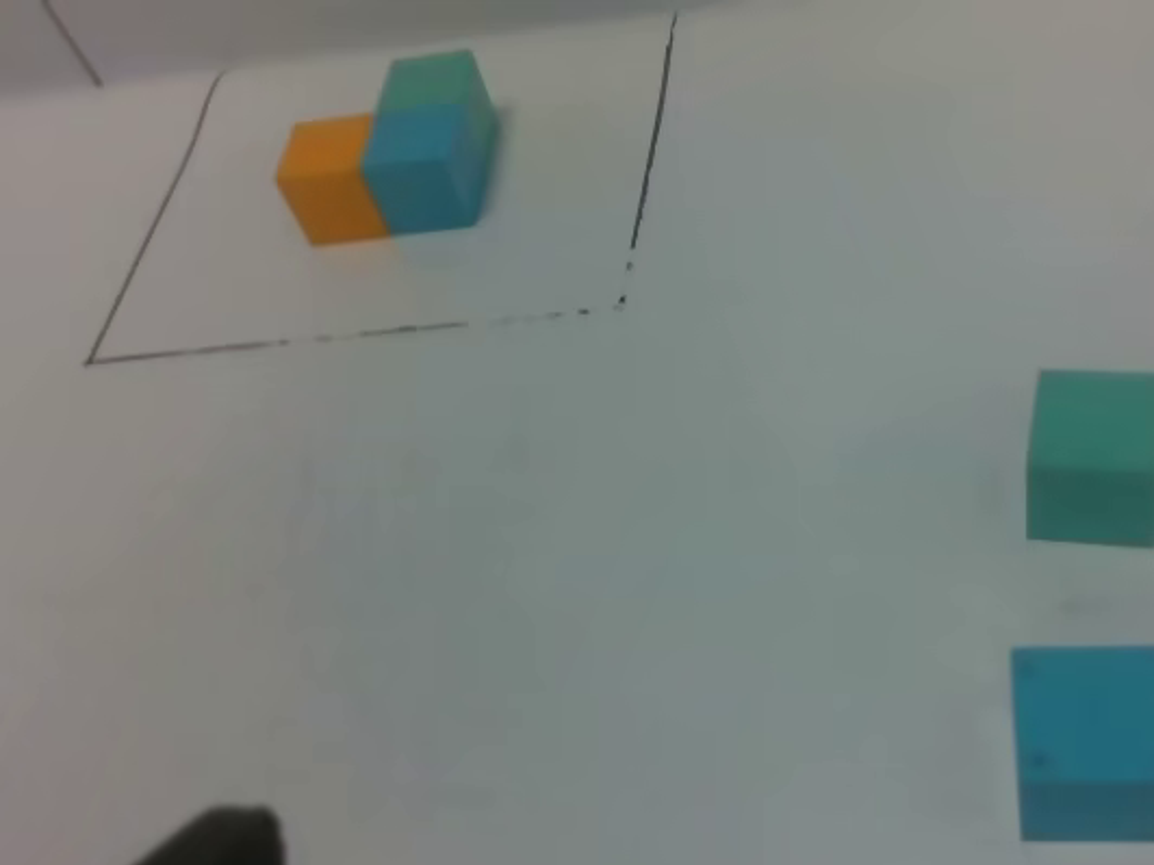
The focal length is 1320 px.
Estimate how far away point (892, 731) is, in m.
0.385
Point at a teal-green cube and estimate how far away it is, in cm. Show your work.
Pixel: (1096, 456)
Endpoints: (1094, 542), (1100, 373)
Apparent span = √((1100 − 1094)² + (542 − 373)²) = 169 px
Actual span ≈ 5.2 cm
Depth = focal length × actual span / apparent span = 1320 × 5.2 / 169 = 40.6 cm
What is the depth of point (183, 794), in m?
0.417
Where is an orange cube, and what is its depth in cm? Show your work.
Pixel: (319, 178)
Endpoints: (320, 120), (338, 242)
Apparent span = √((338 − 320)² + (242 − 120)²) = 123 px
Actual span ≈ 5.2 cm
Depth = focal length × actual span / apparent span = 1320 × 5.2 / 123 = 55.8 cm
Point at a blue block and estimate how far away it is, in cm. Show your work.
Pixel: (1092, 705)
Endpoints: (1094, 649), (1099, 840)
Apparent span = √((1099 − 1094)² + (840 − 649)²) = 191 px
Actual span ≈ 5.0 cm
Depth = focal length × actual span / apparent span = 1320 × 5.0 / 191 = 34.6 cm
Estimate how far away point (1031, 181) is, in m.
0.527
